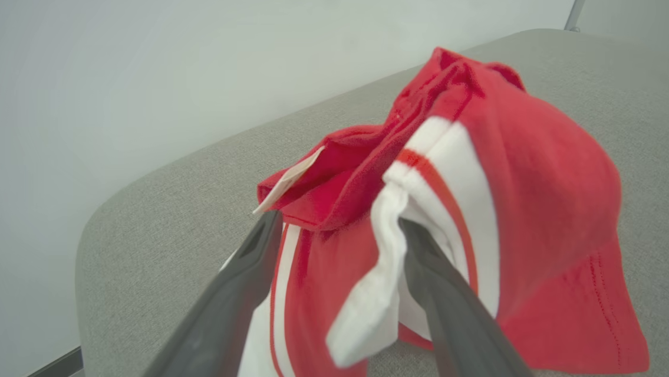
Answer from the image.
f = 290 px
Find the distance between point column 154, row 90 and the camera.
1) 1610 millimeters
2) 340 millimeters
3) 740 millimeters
2
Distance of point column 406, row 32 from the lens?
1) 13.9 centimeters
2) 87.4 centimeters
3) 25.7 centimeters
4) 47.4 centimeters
4
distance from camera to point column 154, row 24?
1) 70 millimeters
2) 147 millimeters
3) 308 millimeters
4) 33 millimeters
3
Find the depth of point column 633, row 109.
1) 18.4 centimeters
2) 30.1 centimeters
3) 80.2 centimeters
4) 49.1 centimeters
2
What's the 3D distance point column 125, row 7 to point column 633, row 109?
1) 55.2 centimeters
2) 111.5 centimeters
1
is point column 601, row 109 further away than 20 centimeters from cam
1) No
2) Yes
2
